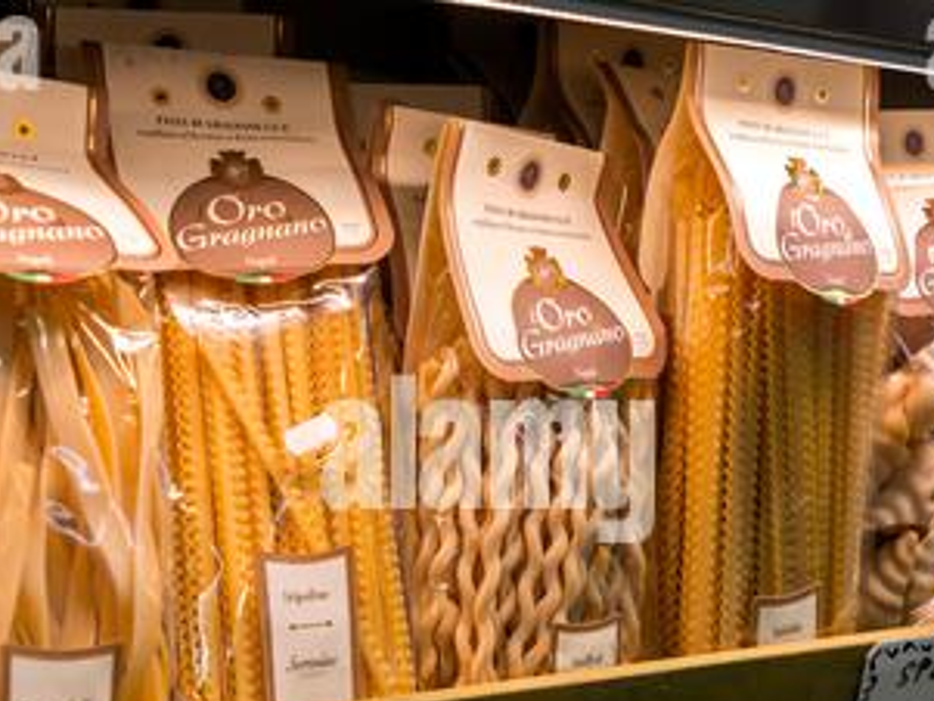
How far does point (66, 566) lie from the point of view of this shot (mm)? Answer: 932mm
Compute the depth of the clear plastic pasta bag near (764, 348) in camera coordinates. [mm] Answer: 1102mm
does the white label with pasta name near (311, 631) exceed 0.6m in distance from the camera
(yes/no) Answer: yes
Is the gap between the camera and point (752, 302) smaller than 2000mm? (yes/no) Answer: yes
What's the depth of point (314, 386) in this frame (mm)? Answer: 1030mm
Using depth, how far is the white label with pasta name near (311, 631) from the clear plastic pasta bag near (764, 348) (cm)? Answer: 26.6cm
